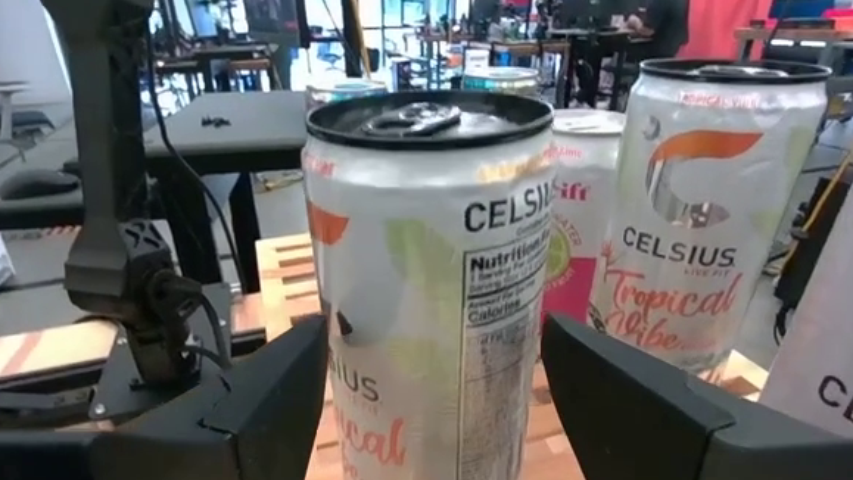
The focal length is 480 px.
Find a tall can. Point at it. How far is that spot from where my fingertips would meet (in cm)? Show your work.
Where the fingertips would meet: at (439, 331), depth ≈ 10.9 cm
Tall can: at (430, 181), depth ≈ 8.5 cm
Forward = object depth − fingertip depth = 8.5 − 10.9 = -2.4 cm
Right of the fingertips ≈ -0.4 cm
Down from the fingertips ≈ -3.1 cm
Total distance = √(forward² + right² + down²) = √((-2.4)² + (-0.4)² + (-3.1)²) = 3.9 cm
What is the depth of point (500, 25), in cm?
435.3
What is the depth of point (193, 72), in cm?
328.0
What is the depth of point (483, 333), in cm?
9.9
